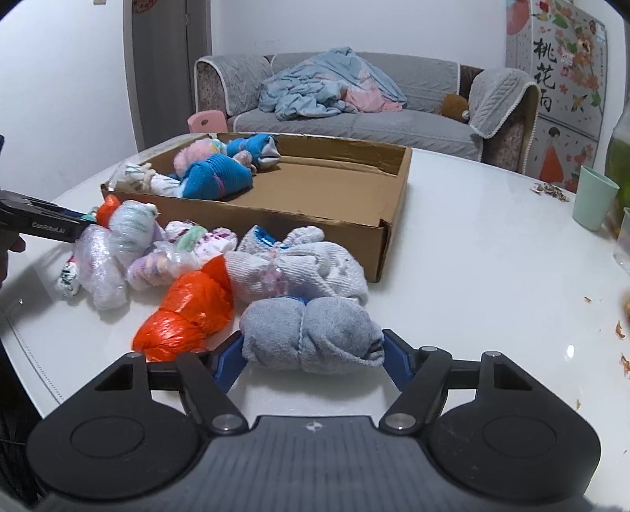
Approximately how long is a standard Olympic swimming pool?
50 metres.
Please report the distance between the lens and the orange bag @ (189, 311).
14.6 centimetres.
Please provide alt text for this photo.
A gripper faces bundled fabric items and knotted plastic bags beside an open box on a table in a living room.
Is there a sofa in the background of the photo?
Yes, a sofa stands against the wall in the background.
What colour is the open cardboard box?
Brown.
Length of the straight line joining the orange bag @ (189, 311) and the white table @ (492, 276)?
22.7 centimetres.
